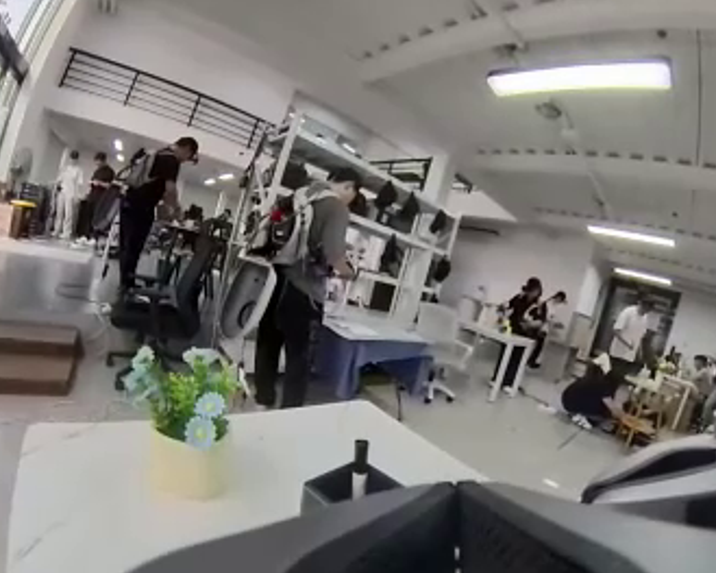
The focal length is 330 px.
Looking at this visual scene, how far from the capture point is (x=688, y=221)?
291.4 centimetres

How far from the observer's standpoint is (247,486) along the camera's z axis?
1.381 ft

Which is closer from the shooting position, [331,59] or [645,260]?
[331,59]

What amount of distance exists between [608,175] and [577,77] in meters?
1.83

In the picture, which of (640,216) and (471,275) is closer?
(640,216)

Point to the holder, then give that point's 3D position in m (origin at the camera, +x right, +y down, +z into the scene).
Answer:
[344, 491], at (-0.024, 0.227, 0.332)

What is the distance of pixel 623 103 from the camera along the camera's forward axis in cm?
189.7

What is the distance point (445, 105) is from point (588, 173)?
1.70m

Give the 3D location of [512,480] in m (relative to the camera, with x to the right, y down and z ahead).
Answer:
(0.951, 1.256, 1.722)

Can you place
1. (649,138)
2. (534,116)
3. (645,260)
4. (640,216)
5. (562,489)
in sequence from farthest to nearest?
(645,260) → (640,216) → (534,116) → (649,138) → (562,489)

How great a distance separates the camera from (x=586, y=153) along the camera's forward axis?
9.353ft

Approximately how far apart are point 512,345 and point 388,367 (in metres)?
1.65

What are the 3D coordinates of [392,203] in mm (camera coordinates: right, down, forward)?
(297, -750, 2949)

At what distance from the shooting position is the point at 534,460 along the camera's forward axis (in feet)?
6.65

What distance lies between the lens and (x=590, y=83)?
1514 millimetres

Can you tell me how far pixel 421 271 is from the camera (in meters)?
3.90

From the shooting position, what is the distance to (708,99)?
130.7 centimetres

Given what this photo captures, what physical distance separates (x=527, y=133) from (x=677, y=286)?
4.08 m
